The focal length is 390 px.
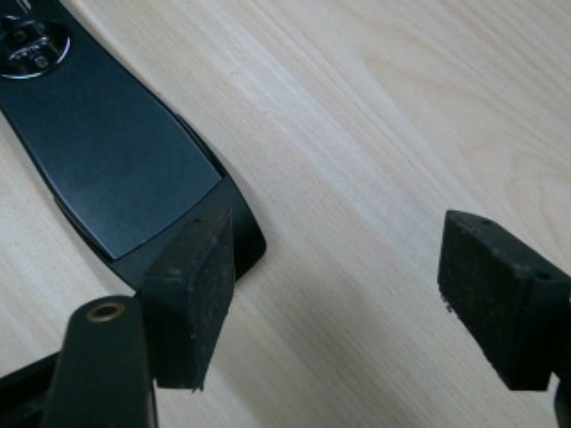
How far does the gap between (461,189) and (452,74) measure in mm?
55

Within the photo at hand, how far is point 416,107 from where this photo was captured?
160 mm

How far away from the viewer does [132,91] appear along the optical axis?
13.8 centimetres

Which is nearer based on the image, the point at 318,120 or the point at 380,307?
the point at 380,307

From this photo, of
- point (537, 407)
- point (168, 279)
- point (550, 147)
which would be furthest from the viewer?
point (550, 147)

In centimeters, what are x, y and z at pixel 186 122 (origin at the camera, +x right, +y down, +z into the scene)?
(-3.5, -3.3, 14.1)

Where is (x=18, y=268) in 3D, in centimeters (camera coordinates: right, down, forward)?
(-9.1, 1.9, 13.6)

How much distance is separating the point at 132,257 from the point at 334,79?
106mm

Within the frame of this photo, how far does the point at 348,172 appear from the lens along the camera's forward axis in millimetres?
151

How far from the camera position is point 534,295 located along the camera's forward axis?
66 mm

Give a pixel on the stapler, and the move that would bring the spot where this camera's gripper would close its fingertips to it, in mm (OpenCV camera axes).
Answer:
(115,152), offset (-70, -27, 19)

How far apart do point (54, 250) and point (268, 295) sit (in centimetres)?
7.6

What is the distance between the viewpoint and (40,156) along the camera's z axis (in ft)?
0.425

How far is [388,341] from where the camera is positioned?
0.132 meters

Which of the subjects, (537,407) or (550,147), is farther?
(550,147)

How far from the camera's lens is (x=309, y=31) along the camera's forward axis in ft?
0.557

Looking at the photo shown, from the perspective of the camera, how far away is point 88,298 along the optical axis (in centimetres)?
13.3

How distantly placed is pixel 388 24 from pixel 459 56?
0.035 m
